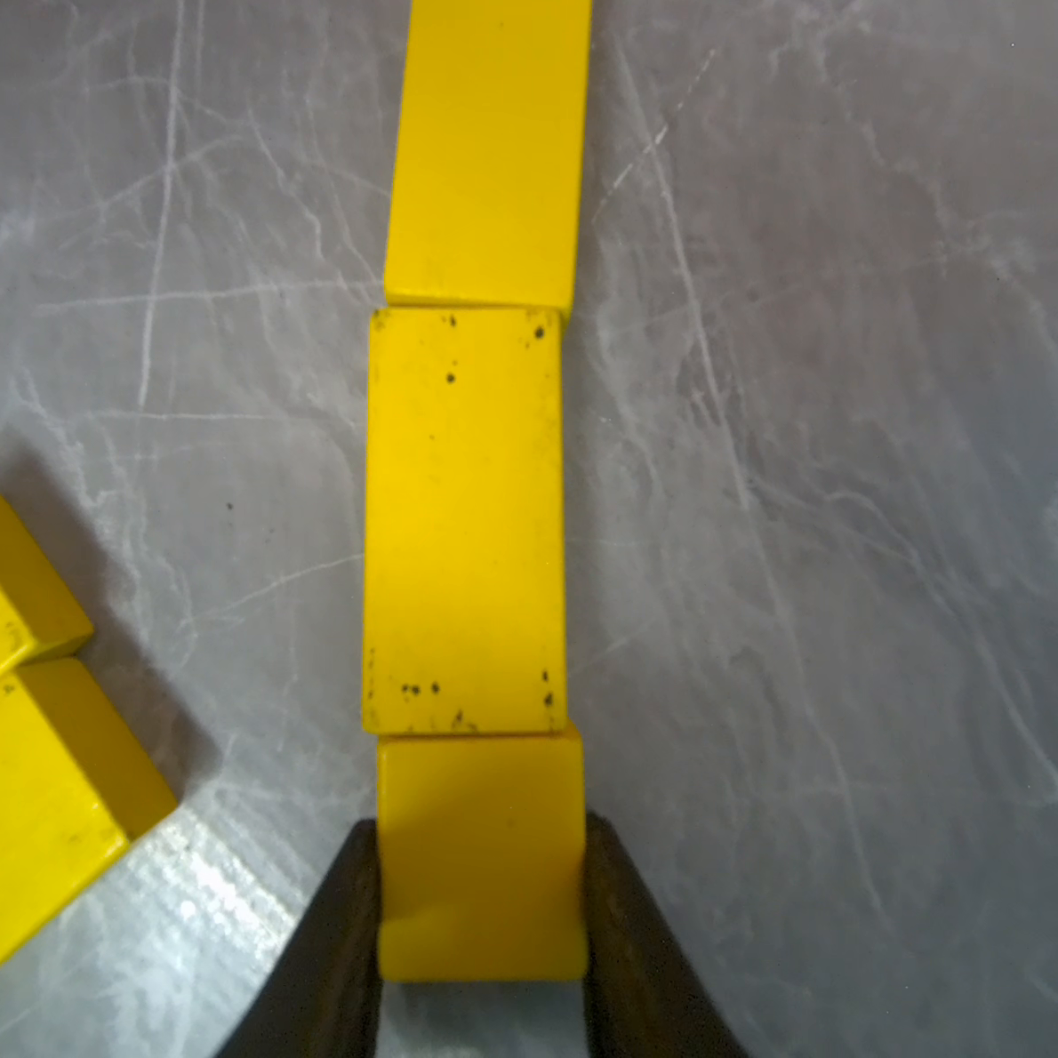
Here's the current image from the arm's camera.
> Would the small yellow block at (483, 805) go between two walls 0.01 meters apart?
no
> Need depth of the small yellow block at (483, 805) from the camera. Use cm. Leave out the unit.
8.8
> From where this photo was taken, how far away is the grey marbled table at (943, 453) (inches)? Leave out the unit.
4.3
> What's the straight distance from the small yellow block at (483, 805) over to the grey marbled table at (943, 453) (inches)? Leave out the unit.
3.9
